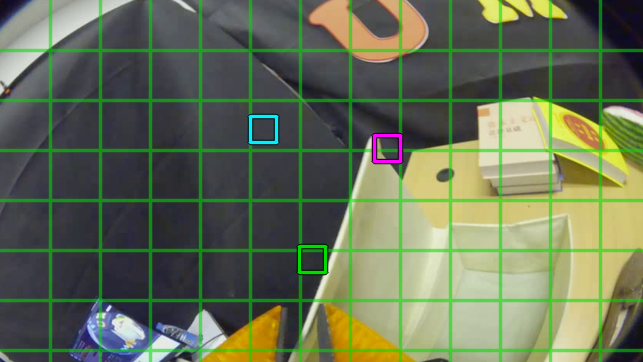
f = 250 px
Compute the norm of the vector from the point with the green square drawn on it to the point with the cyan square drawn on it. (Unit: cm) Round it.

62 centimetres

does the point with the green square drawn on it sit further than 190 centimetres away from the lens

no

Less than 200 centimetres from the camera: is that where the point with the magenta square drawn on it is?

yes

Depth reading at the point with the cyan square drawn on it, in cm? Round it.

90 centimetres

